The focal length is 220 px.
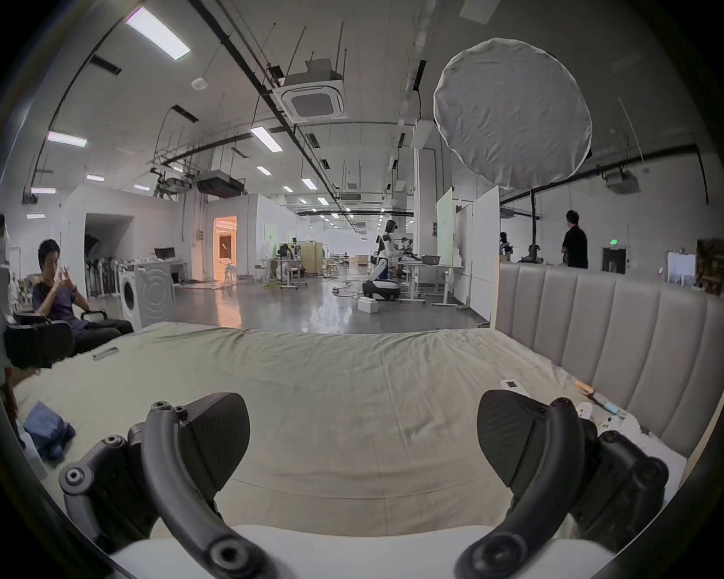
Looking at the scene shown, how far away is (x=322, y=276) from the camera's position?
23.021 feet

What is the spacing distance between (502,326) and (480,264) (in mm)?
2293

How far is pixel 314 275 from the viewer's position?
702.9cm

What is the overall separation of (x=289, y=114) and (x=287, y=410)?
410.4 centimetres

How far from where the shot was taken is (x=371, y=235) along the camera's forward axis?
23.601 ft

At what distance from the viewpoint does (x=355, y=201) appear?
731.0 cm

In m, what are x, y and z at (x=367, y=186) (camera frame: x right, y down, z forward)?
(0.212, -3.753, 7.450)

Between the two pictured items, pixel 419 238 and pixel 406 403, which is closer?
pixel 406 403

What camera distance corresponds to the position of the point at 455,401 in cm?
48.1

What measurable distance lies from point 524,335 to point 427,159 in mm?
6266

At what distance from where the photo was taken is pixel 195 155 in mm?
5060

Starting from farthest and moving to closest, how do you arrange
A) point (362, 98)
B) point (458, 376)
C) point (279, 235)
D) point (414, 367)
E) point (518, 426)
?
point (279, 235)
point (362, 98)
point (414, 367)
point (458, 376)
point (518, 426)

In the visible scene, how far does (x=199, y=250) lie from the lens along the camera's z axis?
6173 millimetres

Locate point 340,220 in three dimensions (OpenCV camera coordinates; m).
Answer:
(-0.734, -2.356, 7.247)

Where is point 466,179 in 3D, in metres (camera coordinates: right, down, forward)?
(3.327, -3.533, 5.970)

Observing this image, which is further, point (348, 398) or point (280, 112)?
point (280, 112)

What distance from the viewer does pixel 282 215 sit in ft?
24.041

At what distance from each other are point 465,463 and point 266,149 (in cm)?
800.1

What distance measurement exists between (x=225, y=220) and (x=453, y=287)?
7456 millimetres

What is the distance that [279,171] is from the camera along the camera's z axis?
6.829 meters

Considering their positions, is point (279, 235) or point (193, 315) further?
point (279, 235)

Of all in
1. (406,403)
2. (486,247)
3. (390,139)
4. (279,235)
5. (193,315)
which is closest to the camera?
(406,403)

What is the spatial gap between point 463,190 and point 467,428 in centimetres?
719.1
